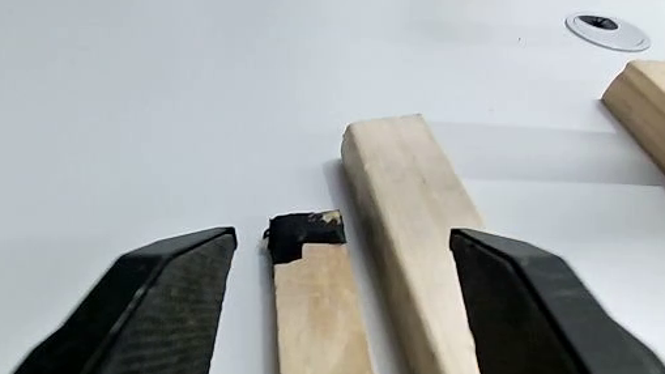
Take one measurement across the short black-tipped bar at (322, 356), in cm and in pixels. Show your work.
True size: about 2.5 cm
Edge pixels: (277, 360), (369, 353)
Size in pixels = sqrt((369 - 277)^2 + (360 - 353)^2) = 92 px
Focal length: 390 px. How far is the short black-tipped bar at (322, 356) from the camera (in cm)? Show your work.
Depth = focal length * true size / size in pixels = 390 * 2.5 / 92 = 10.6 cm
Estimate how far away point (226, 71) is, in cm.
21.5
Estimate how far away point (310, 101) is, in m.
0.204
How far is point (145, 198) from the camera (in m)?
0.152
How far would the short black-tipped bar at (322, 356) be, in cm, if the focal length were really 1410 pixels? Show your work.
Depth = focal length * true size / size in pixels = 1410 * 2.5 / 92 = 38.3 cm
